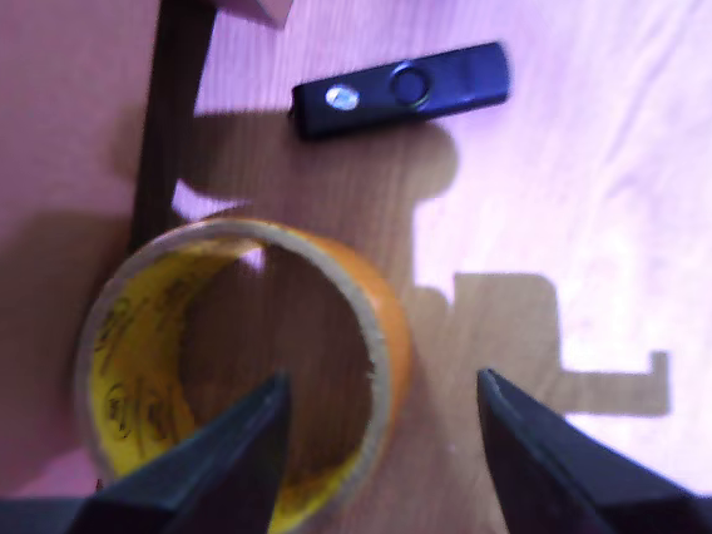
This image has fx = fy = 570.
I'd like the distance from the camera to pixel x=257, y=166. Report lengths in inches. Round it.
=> 8
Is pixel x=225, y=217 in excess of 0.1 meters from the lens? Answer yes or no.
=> yes
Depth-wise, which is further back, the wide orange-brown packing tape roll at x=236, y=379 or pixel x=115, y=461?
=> wide orange-brown packing tape roll at x=236, y=379
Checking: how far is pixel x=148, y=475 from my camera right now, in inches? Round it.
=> 3
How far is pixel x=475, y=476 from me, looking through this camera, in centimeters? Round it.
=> 18
